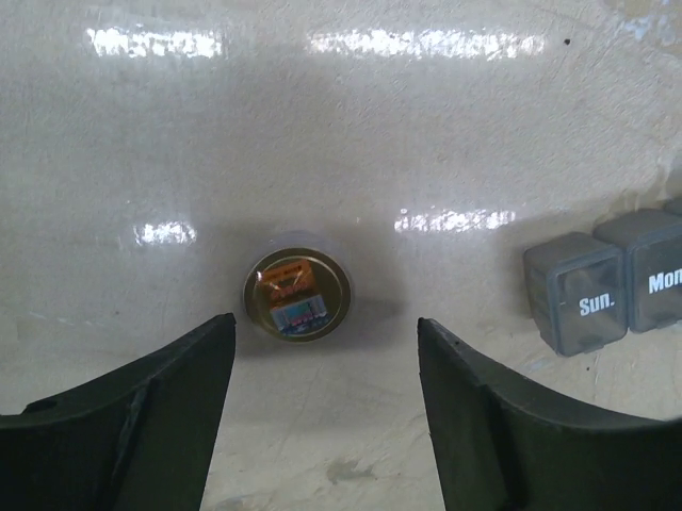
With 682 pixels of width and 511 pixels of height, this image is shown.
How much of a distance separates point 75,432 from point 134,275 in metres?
0.10

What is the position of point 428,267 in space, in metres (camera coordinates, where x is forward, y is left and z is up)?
(0.158, -0.031, -0.003)

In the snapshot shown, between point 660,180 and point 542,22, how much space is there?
3.00 inches

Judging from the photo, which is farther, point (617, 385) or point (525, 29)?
point (617, 385)

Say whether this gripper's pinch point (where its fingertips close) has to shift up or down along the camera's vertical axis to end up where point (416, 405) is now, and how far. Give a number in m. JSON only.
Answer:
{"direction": "down", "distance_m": 0.039}

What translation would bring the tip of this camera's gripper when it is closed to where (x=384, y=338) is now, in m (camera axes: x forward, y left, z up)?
(0.019, -0.023, -0.007)

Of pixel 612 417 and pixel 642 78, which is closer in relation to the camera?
pixel 612 417

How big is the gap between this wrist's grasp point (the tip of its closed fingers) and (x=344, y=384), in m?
0.04

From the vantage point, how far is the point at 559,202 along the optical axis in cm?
15.4

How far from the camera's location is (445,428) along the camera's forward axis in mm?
105

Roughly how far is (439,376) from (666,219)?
0.339 ft

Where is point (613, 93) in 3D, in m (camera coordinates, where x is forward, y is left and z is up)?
(0.142, -0.092, 0.057)

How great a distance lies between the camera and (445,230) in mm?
153

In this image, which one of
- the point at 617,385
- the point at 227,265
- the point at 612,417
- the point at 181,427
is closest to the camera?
the point at 612,417

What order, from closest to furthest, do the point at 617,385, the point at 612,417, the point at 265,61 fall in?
the point at 612,417 → the point at 265,61 → the point at 617,385

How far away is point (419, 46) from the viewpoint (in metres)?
0.13

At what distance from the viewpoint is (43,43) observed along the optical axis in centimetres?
11.9

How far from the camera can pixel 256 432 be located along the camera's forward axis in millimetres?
177

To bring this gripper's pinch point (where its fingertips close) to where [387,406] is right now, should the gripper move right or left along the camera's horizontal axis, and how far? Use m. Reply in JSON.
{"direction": "right", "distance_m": 0.025}

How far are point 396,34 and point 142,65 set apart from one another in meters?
0.08

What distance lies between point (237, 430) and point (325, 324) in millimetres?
71

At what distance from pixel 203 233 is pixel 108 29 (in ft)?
0.22

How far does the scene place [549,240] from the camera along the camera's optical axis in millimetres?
159

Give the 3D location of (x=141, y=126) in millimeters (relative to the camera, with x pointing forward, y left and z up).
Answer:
(129, 65, 42)

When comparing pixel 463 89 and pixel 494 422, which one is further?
pixel 463 89

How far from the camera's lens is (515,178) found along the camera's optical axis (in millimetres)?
149

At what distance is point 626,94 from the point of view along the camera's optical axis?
5.61 inches
